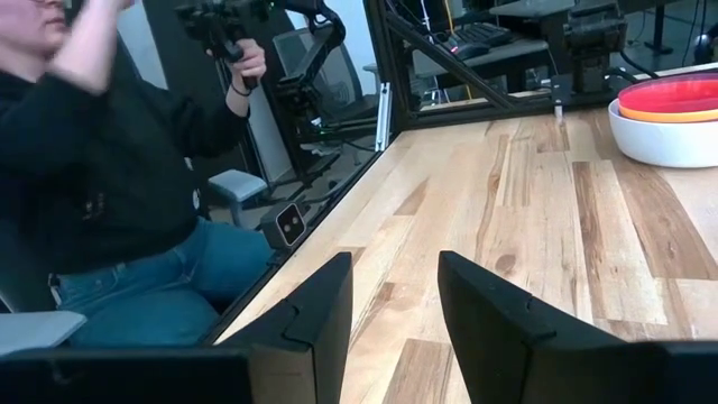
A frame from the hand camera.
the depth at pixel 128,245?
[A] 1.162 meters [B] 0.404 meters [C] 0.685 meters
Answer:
[C]
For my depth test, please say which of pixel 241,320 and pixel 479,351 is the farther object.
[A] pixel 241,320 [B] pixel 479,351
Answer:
[A]
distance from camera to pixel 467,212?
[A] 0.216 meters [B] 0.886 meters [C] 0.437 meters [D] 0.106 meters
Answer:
[C]
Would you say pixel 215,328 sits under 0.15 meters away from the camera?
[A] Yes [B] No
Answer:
[B]
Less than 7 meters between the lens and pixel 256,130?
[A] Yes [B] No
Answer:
[A]
